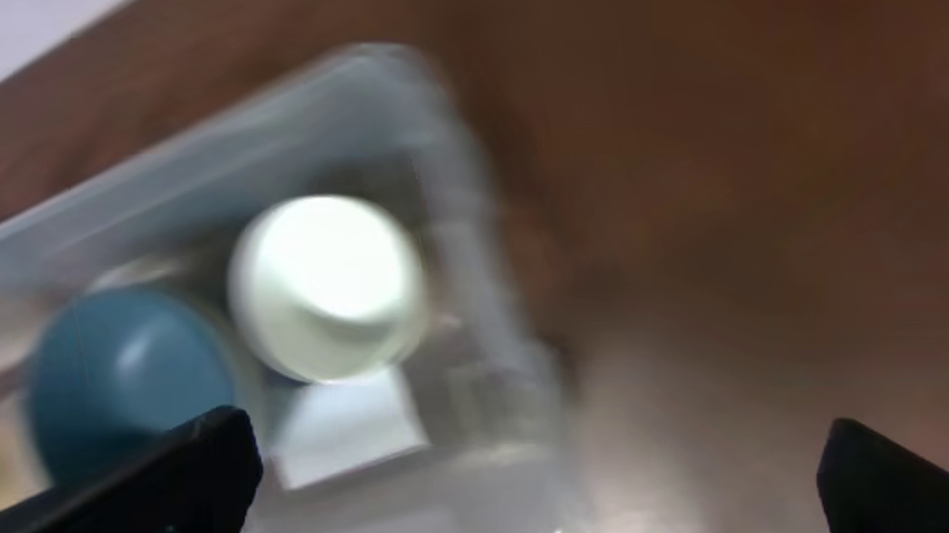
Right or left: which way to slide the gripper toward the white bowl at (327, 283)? left
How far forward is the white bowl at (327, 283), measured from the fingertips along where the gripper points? about 0.301m
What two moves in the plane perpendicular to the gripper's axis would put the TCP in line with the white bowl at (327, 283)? left: 0.148m and down: 0.129m
